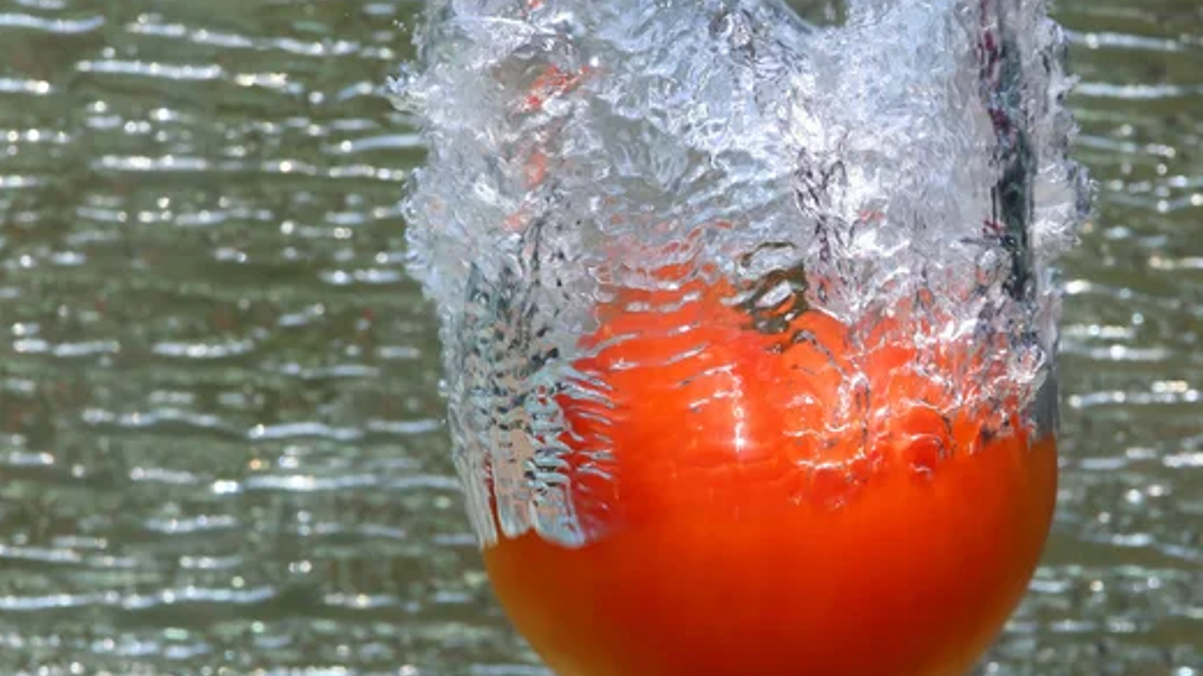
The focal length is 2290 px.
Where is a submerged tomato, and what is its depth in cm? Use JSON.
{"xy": [776, 527], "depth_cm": 26.8}
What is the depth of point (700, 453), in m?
0.269
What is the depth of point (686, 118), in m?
0.272
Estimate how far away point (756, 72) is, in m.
0.272
